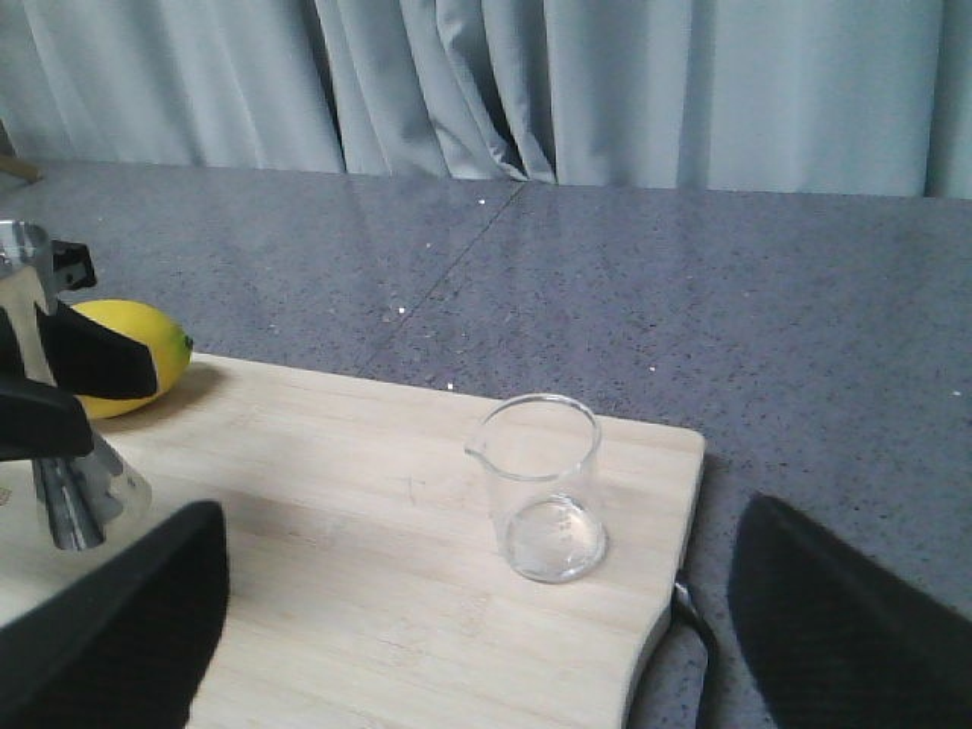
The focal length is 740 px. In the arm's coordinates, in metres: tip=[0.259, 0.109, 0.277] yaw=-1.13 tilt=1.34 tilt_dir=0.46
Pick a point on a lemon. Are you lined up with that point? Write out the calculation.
Lemon: at (137, 319)
Where the gripper would land if lowered straight down: below the image
Gap right in the image ≈ -0.200 m
Gap up in the image ≈ 0.269 m
Image right, in the arm's axes = (cos(yaw), sin(yaw)) = (cos(-1.13), sin(-1.13)) = (0.427, -0.904)
Image up, in the arm's axes = (-sin(yaw), cos(yaw)) = (0.904, 0.427)
Move = gap right × image right + gap up × image up = -0.200 × (0.427, -0.904) + 0.269 × (0.904, 0.427) = (0.158, 0.296) m
Target = tip + move = (0.259, 0.109) + (0.158, 0.296) = (0.417, 0.405) m
Distance to move = √(0.158² + 0.296²) = 0.336 m
Lined up (within 0.02 m)? 0.336 ≥ 0.02, so no
